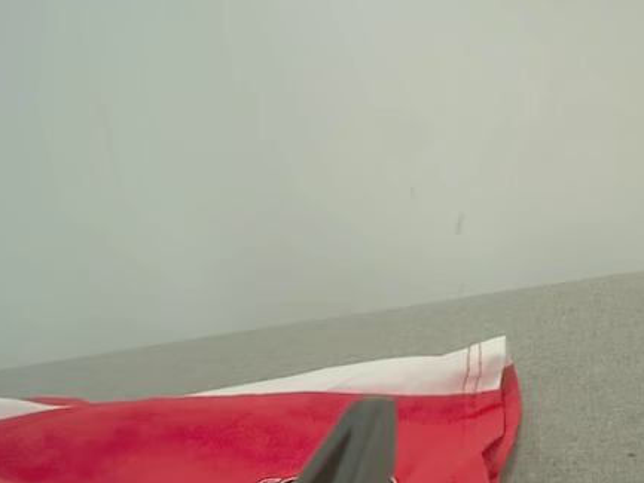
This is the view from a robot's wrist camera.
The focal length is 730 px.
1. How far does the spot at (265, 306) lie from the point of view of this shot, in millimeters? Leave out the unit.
687
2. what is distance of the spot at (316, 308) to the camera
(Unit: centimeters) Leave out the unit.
67.3
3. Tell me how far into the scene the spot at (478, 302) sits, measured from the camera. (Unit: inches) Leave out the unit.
17.6
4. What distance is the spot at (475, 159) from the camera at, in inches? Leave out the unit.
23.0
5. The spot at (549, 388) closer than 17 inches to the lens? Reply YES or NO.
YES
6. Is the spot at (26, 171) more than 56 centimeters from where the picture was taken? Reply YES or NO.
YES
